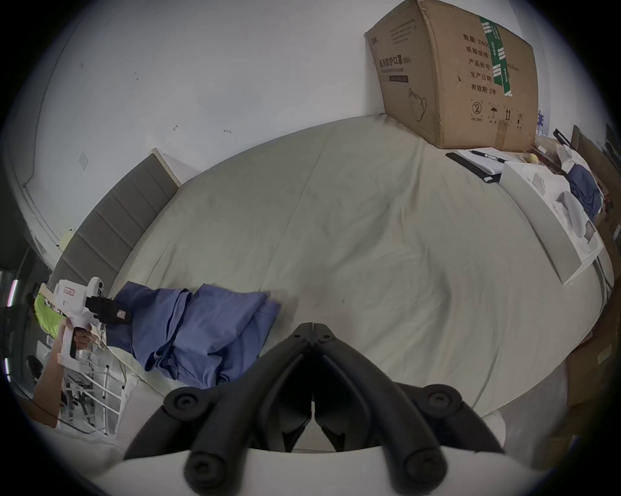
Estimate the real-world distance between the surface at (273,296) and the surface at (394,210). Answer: ~25.2 cm
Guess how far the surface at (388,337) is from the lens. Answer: ~18.6 cm
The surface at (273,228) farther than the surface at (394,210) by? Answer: ~7.1 cm
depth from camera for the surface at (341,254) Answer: ~28.1 cm
